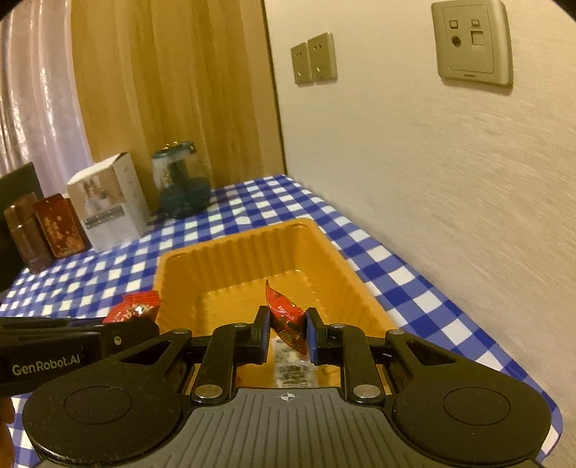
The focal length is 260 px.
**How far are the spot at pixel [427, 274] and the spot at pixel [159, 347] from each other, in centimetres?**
around 33.6 centimetres

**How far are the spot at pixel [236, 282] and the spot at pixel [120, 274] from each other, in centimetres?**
around 25.0 centimetres

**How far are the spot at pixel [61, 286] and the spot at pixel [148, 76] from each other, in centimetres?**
around 52.5 centimetres

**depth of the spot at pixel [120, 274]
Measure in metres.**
around 0.435 metres

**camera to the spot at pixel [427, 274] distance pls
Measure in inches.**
around 12.8 inches

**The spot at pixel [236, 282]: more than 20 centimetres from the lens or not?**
yep

